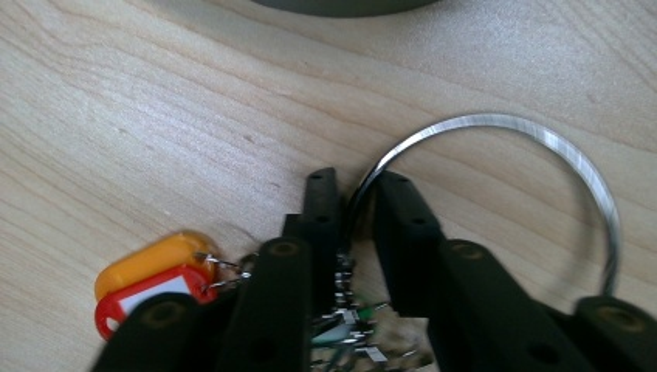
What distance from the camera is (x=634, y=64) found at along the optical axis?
9.5 centimetres

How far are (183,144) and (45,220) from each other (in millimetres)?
59

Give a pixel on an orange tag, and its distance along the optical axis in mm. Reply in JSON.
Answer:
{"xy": [151, 259], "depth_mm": 114}

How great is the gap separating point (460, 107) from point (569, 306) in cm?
8.1

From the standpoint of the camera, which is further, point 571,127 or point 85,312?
point 85,312

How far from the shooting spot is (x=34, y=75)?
0.10 metres

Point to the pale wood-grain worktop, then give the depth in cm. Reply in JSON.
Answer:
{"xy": [155, 99], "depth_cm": 10.3}

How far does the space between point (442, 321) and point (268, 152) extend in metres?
0.07

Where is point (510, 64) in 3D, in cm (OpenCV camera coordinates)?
(5.3, -3.5, 9.6)

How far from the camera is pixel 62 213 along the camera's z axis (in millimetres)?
115

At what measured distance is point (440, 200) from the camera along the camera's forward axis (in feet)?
0.36

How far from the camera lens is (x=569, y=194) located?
106mm

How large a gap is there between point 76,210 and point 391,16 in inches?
4.72

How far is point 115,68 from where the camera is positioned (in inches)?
3.99

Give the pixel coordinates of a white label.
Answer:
[143,298]

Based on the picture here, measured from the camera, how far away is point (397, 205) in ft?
0.26

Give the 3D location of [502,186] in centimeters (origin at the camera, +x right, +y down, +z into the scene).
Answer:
(5.5, 0.0, 10.6)

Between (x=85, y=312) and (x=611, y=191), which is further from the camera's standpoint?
(x=85, y=312)

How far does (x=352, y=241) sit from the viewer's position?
0.10 m
